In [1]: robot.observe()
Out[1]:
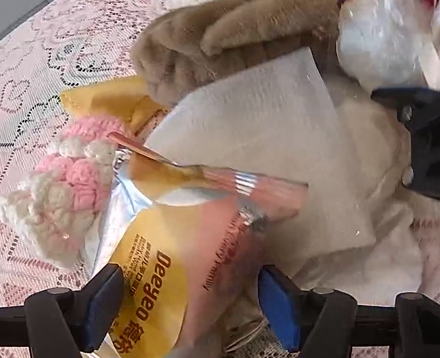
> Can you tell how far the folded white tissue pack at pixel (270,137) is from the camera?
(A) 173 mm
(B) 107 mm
A
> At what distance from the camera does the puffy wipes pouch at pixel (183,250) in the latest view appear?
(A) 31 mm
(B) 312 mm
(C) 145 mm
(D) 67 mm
C
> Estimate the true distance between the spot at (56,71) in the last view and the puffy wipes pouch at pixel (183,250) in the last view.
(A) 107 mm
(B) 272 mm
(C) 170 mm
B
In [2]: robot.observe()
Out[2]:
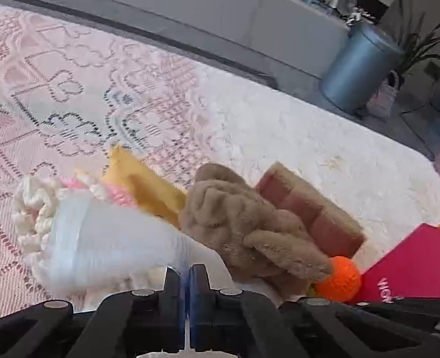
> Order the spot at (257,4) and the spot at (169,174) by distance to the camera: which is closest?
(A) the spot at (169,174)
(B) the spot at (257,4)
A
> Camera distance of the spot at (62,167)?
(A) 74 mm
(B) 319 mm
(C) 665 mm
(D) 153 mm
B
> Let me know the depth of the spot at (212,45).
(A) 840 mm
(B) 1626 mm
B
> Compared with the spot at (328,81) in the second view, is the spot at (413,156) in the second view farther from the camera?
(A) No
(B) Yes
A
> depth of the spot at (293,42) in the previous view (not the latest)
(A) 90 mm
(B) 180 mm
B
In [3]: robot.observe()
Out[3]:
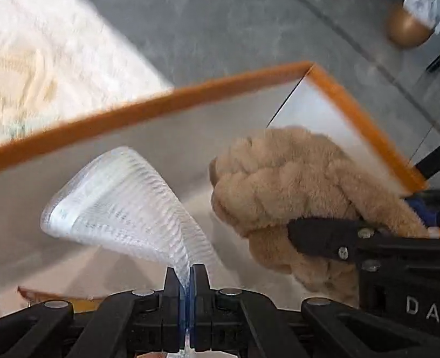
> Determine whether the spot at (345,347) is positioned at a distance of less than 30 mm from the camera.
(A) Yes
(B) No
B
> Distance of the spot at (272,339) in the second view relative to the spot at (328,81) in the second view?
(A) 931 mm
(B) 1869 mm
B
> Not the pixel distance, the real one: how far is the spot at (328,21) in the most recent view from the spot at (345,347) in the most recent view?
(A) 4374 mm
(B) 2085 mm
B
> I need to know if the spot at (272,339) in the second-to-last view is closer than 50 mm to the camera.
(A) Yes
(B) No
B
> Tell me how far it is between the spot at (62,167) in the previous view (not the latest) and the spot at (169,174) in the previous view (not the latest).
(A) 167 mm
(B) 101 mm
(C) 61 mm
B
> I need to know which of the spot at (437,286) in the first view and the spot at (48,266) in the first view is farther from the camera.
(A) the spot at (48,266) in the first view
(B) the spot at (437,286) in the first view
A
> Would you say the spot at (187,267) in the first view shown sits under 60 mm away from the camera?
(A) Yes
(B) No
B
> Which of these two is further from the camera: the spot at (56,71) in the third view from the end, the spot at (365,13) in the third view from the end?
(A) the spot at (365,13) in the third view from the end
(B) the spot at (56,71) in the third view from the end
B
